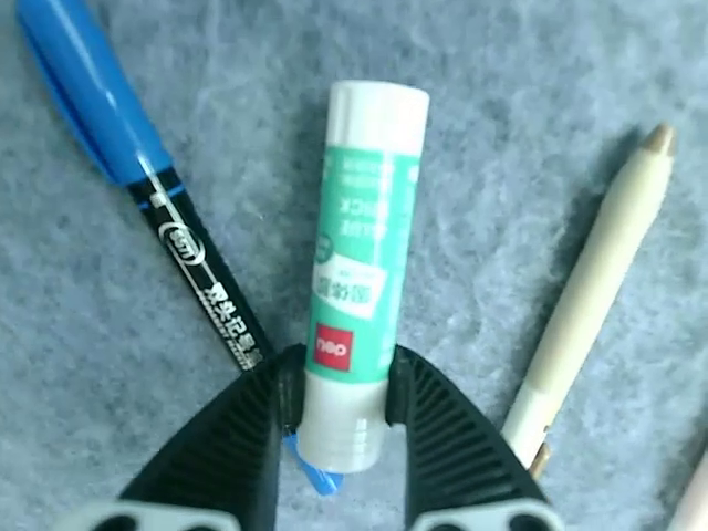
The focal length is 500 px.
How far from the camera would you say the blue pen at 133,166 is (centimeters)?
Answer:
10.3cm
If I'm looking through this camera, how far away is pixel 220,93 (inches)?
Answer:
4.2in
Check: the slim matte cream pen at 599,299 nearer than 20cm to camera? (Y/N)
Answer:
Y
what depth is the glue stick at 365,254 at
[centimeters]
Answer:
9.6cm
